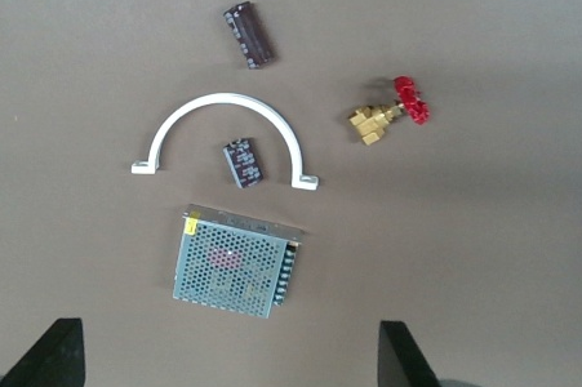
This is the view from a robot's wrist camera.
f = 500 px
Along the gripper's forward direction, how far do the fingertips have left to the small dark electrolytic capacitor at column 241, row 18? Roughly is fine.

0.34 meters

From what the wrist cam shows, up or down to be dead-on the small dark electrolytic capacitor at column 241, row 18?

up

